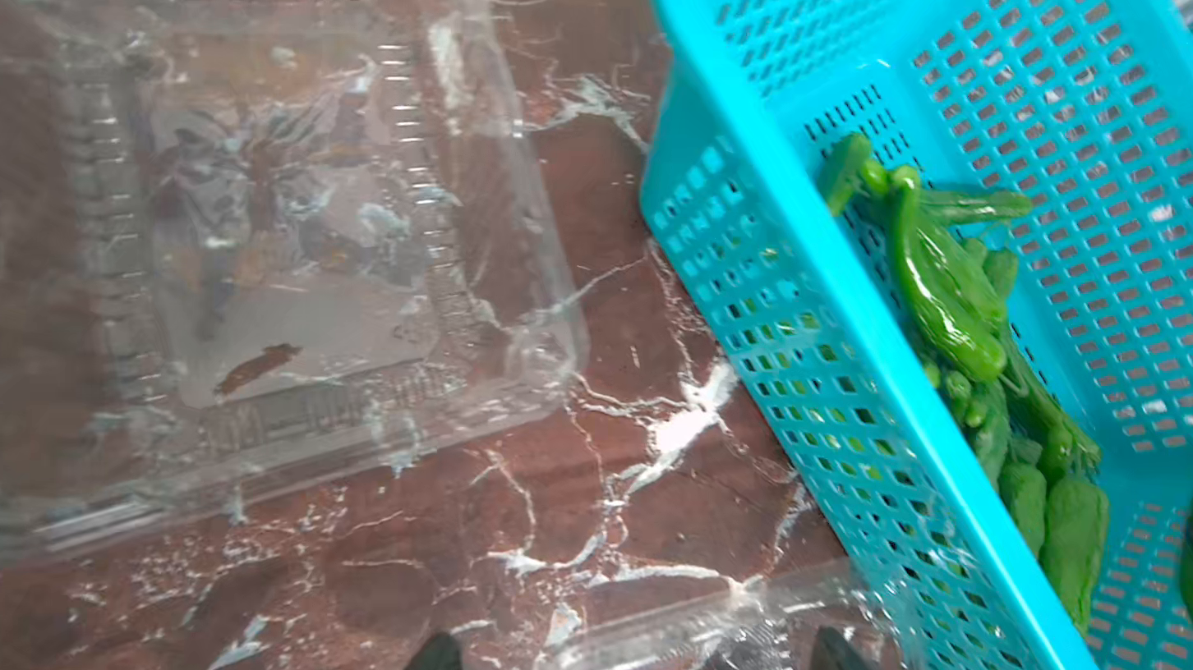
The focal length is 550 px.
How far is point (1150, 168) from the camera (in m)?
0.27
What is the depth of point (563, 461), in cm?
20.2
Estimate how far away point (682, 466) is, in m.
0.22
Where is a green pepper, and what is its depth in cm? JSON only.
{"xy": [955, 329], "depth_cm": 25.0}
